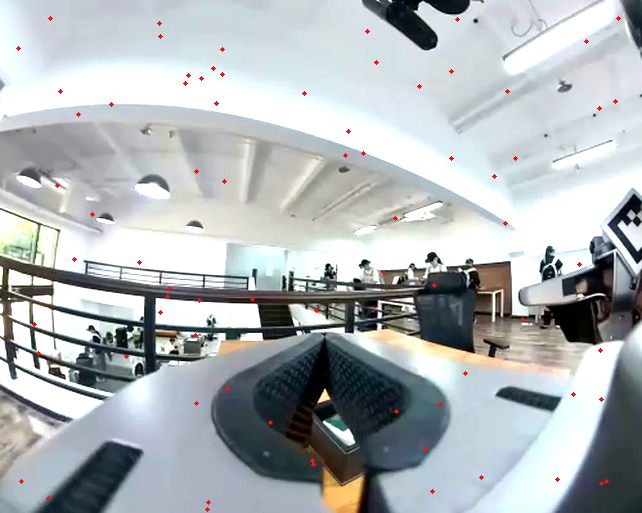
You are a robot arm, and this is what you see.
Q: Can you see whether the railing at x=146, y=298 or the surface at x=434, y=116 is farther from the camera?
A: the surface at x=434, y=116
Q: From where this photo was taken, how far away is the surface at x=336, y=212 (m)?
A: 6.22 metres
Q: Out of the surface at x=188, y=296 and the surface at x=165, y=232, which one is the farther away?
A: the surface at x=165, y=232
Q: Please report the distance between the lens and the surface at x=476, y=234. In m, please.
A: 4.30 metres
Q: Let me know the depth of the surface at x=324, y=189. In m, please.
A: 5.27 metres
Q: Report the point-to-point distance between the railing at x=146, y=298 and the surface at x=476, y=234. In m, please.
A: 6.19 metres
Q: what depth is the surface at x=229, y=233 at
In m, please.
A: 5.62 metres
